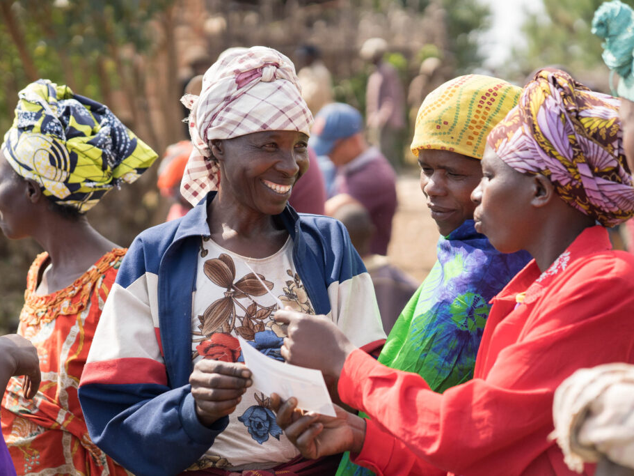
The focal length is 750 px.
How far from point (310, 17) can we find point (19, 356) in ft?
69.1

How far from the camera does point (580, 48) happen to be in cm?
2665

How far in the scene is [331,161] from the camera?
673cm

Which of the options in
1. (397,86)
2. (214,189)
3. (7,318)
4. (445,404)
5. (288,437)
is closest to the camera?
(445,404)

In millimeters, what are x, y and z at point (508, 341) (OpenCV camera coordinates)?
(512, 277, 1992)

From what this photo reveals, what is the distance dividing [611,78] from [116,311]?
1.62 meters

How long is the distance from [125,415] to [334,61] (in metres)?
19.2

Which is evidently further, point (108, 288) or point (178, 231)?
point (108, 288)

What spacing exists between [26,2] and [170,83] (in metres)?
2.01

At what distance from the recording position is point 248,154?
247 cm

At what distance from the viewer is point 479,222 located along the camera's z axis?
212 cm

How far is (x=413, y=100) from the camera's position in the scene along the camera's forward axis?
18095 millimetres

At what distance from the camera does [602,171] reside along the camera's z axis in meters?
1.93

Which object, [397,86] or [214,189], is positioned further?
[397,86]

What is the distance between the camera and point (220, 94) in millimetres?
2452

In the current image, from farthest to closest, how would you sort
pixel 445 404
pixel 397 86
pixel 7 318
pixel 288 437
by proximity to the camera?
pixel 397 86 > pixel 7 318 > pixel 288 437 > pixel 445 404

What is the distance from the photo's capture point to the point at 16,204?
3101 millimetres

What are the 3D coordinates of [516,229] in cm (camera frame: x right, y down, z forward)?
(55, -2, 205)

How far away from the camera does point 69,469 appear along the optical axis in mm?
2884

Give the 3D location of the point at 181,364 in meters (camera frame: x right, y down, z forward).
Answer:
(-0.41, 0.39, 2.30)

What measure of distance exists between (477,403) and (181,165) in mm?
3538

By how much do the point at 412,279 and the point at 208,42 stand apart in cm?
1235

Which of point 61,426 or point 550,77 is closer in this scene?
point 550,77
